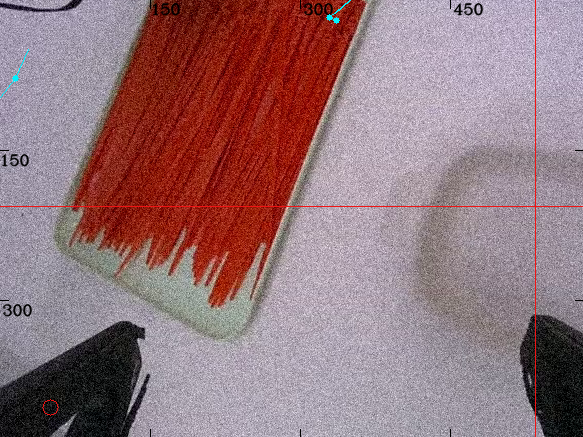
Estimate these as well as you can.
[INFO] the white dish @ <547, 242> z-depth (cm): 29
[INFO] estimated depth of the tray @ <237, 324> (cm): 35
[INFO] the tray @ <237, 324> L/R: left
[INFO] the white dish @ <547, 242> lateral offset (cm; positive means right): 15
